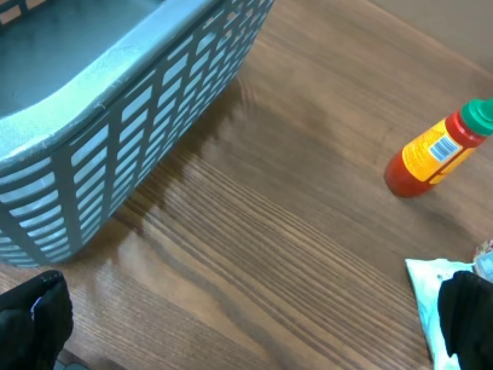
Tell the distance of the fingers tips to the sauce bottle at <435, 154>.
40.6 centimeters
Sideways move to line up with the grey basket at <163, 42>, please.
left: 3.8 centimeters
remaining gripper advance to the grey basket at <163, 42>?
8.8 centimeters
